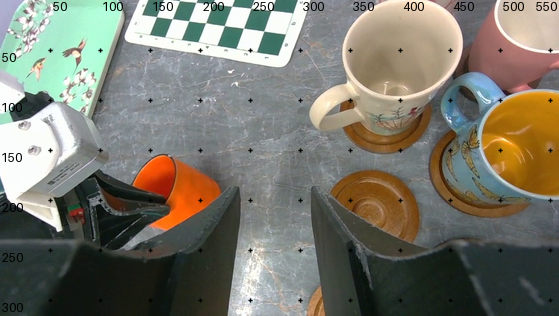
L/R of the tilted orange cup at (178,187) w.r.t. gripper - left
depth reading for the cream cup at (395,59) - 31.2 cm
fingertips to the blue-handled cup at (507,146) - 29.9 cm
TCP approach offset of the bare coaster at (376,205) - 9.3 cm
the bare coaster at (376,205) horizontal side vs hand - right
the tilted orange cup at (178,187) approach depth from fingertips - 9.2 cm
